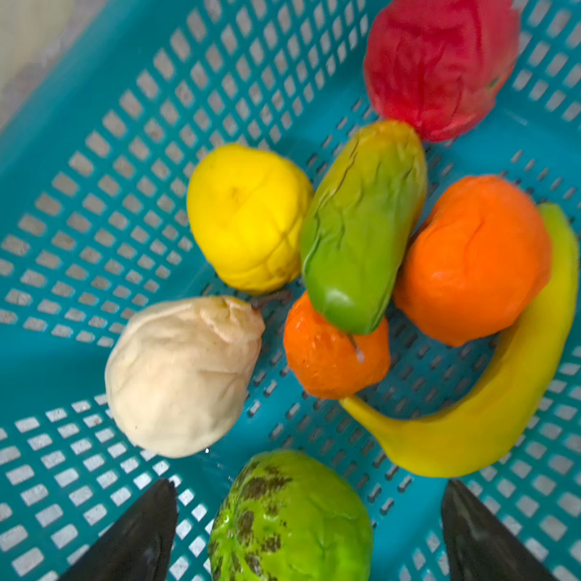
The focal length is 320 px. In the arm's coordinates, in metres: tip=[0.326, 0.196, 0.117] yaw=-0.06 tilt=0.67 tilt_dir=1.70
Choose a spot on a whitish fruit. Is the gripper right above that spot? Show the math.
Whitish fruit: at (182, 376)
Where the gripper would land: (331, 434)
Gap right in the picture ≈ -0.060 m
Gap up in the picture ≈ 0.031 m
Picture right, in the arm's axes = (cos(yaw), sin(yaw)) = (cos(-0.06), sin(-0.06)) = (0.998, -0.060)
Picture up, in the arm's axes = (-sin(yaw), cos(yaw)) = (0.060, 0.998)
Move = gap right × picture right + gap up × picture up = -0.060 × (0.998, -0.060) + 0.031 × (0.060, 0.998) = (-0.058, 0.035) m
Goal = tip + move = (0.326, 0.196) + (-0.058, 0.035) = (0.268, 0.231) m
Distance to move = √((-0.058)² + 0.035²) = 0.068 m
Lined up (within 0.02 m)? 0.068 ≥ 0.02, so no
